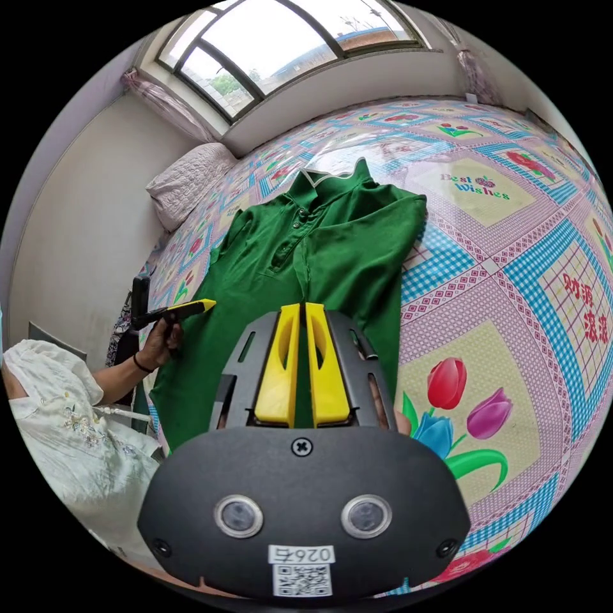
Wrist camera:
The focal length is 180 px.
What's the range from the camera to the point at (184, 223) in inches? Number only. 72.0
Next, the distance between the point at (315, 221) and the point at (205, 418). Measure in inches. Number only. 22.1
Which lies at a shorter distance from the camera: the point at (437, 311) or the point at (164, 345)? point at (437, 311)
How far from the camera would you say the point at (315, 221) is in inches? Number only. 16.8
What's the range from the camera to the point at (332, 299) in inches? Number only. 10.3
